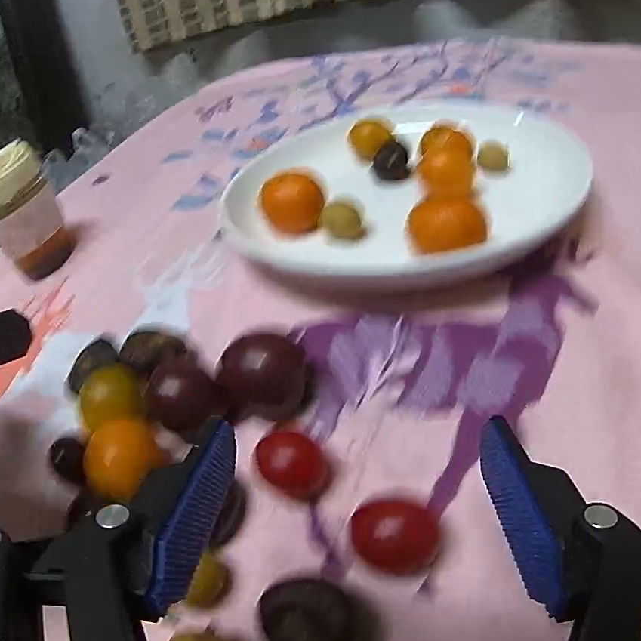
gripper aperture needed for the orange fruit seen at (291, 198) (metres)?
0.042 metres.
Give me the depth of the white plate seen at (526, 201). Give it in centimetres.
28.9 centimetres.
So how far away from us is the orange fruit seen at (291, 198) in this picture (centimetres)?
28.9 centimetres.
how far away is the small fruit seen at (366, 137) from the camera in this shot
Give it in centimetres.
35.9 centimetres.
